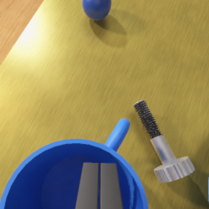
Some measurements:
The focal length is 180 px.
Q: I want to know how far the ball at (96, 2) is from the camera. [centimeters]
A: Approx. 24.0 cm
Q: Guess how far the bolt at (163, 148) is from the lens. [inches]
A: Approx. 7.4 in
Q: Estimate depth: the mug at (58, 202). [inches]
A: Approx. 7.0 in
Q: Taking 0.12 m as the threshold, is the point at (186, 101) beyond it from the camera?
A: Yes
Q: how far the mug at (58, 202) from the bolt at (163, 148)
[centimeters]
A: Approx. 12.7 cm
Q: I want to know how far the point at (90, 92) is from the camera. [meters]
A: Approx. 0.232 m
